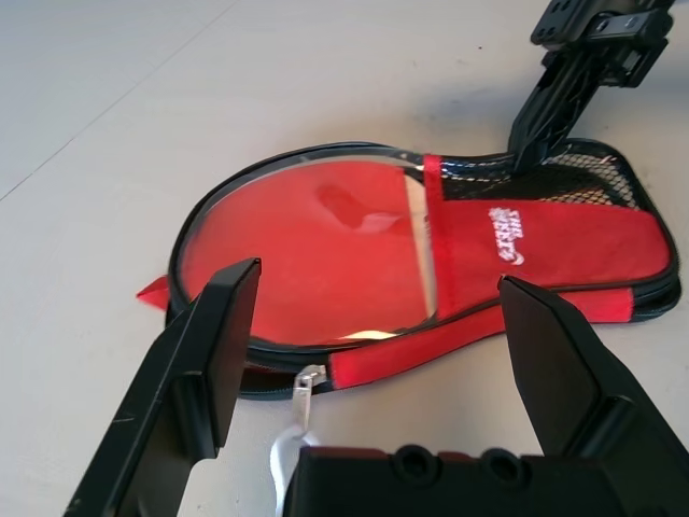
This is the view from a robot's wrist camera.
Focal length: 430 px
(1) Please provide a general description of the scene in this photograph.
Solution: A red and black zippered case with a clear window and a mesh section lies on a pale, plain surface. A flat red object with a light wooden-coloured part is visible through the window. Black gripper jaws extend into the view from the bottom, and another black mechanical part reaches in from the upper right.
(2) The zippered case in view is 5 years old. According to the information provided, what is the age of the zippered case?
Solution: The zippered case is 5 years old.
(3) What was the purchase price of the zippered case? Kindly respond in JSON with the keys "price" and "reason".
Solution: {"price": null, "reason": "The purchase price of the case cannot be determined from the photograph."}
(4) Which of these two is further from the camera: pixel (313, 128), pixel (609, 270)?
Solution: pixel (313, 128)
(5) Depth to pixel (342, 246), please.
Solution: approximately 9.5 inches
(6) How far does the camera sit from pixel (645, 152)?
Solution: approximately 11.1 inches
(7) Camera-wise, pixel (215, 173) or the paddle at (312, 242), which is closer?
Solution: the paddle at (312, 242)
